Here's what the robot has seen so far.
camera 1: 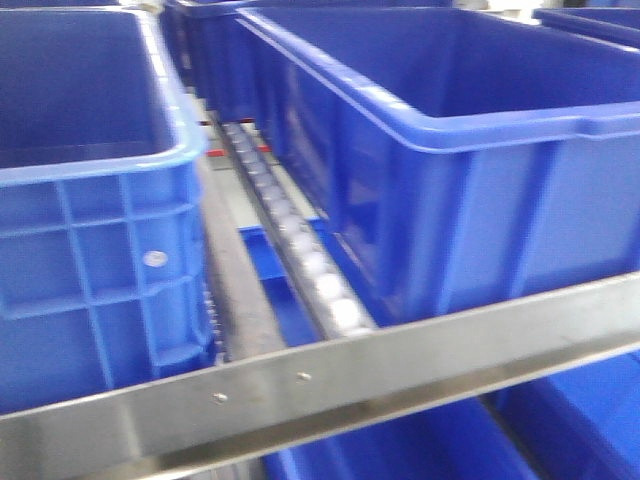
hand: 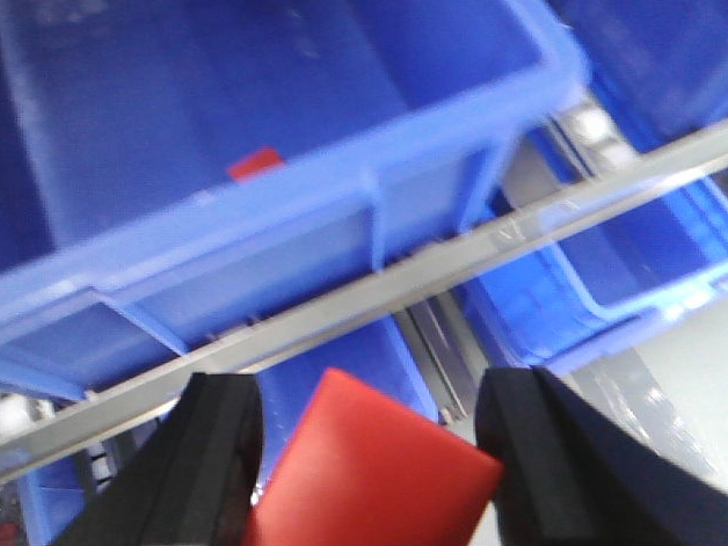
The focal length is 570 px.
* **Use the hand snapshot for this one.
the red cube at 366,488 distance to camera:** 0.098m.
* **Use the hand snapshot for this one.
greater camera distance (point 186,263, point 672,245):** Point 672,245.
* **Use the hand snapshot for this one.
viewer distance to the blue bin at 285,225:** 0.246m.
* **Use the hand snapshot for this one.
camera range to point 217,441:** 0.094m.
